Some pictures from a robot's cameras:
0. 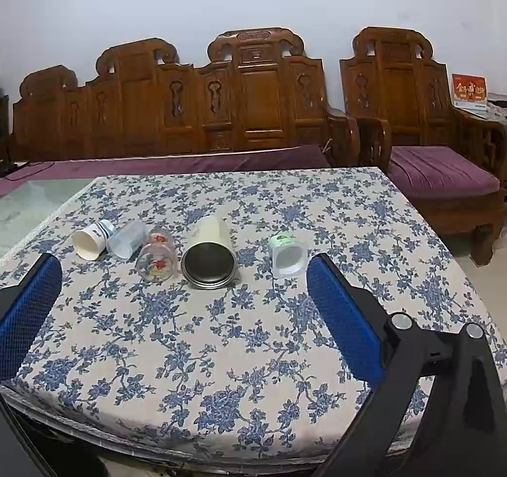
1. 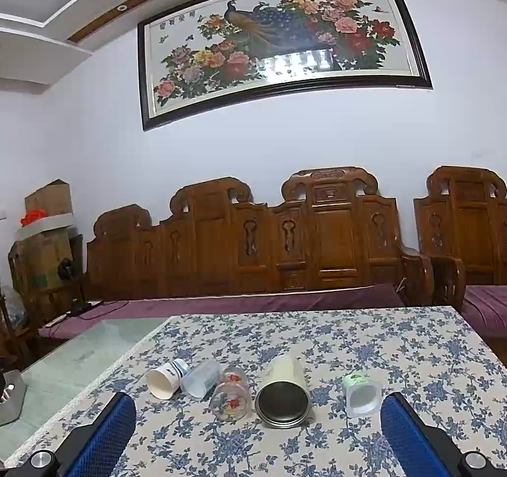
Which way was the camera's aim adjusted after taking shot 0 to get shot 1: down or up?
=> Up.
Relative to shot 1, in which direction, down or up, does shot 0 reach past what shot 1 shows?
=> Down.
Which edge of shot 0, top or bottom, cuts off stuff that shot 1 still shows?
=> Top.
